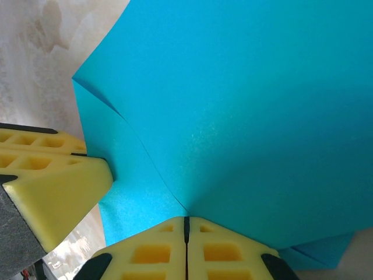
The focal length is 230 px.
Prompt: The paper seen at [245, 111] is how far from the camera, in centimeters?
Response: I'd estimate 6.5 centimeters.

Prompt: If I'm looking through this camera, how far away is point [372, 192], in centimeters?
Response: That's 5.2 centimeters.

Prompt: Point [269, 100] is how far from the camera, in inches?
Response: Somewhere near 2.4 inches.

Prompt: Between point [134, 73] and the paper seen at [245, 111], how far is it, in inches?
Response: About 1.9 inches apart.

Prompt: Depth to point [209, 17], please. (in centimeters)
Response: Somewhere near 6.5 centimeters.

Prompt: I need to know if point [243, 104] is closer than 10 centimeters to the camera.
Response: Yes

